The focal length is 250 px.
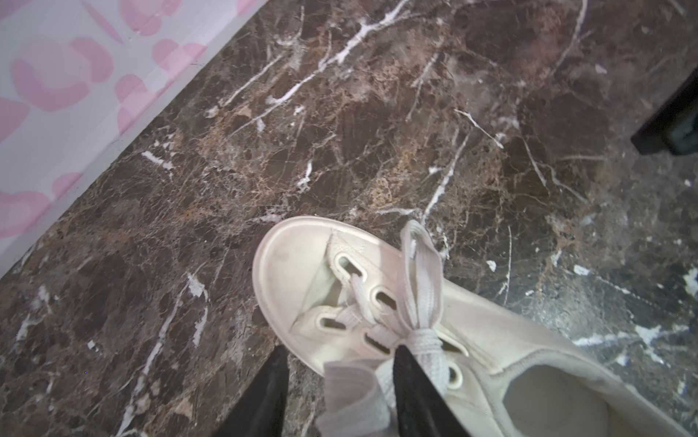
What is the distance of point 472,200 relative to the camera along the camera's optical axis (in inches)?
8.77

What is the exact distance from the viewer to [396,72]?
25.8 centimetres

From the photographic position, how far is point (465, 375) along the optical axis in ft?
0.392

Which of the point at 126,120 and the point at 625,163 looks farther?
the point at 126,120

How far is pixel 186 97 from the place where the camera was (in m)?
0.260

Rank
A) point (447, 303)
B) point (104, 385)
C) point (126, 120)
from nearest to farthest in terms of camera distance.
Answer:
point (447, 303) < point (104, 385) < point (126, 120)

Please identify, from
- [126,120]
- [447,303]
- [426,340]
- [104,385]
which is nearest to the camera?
[426,340]

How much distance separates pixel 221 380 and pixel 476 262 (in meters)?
0.226

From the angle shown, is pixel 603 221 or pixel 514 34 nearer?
pixel 603 221

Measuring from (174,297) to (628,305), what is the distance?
0.368 metres

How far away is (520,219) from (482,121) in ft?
0.305

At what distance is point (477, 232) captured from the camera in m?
0.216

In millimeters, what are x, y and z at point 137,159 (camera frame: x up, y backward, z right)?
(57, -244, -218)

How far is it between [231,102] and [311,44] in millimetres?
107

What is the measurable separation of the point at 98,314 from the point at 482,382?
29.7cm

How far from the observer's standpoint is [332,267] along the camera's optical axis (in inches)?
6.36

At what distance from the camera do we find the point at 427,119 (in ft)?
0.799

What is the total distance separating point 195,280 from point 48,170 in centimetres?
19.7

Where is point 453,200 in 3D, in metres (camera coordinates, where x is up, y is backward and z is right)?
(0.015, -0.223, 0.093)

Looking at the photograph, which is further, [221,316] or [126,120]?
[126,120]

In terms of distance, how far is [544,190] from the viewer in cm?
22.3

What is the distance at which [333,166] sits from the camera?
23.5cm

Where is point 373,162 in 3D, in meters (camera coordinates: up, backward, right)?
(0.050, -0.234, 0.023)
